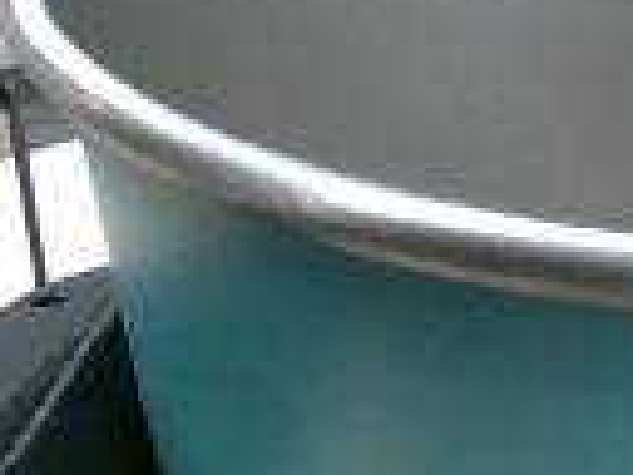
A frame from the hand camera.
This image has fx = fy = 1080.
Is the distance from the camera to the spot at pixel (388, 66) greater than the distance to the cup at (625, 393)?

yes

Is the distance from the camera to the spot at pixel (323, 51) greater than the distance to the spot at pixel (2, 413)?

yes

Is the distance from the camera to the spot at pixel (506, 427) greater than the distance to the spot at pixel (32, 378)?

no

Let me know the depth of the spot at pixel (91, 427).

around 8.5 cm

